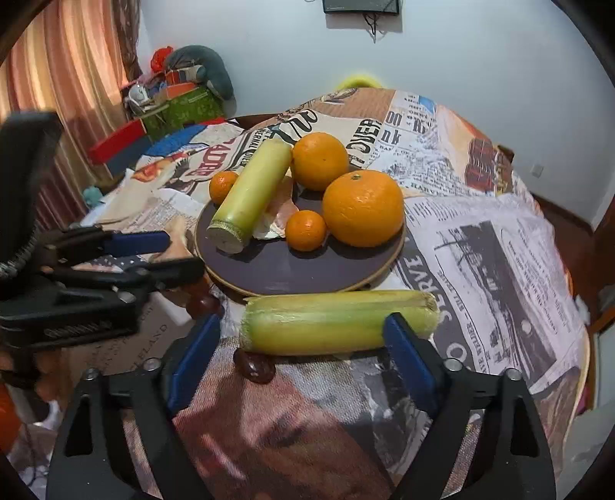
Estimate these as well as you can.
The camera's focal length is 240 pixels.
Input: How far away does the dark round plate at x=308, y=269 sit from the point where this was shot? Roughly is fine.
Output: 19 cm
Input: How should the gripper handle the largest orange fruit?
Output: Gently, without squeezing hard.
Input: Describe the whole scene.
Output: A dark round plate with orange citrus fruits and a pale green stalk piece sits on a cover printed with newspaper text. Another green stalk piece lies in front of the plate, near some small dark brown items and between the gripper's jaws. Behind them are a plain pale wall, striped curtains and a pile of colorful things.
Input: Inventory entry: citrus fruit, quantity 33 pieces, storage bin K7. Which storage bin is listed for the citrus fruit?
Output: The citrus fruit is listed in storage bin K7.
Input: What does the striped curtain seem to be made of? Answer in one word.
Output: Fabric
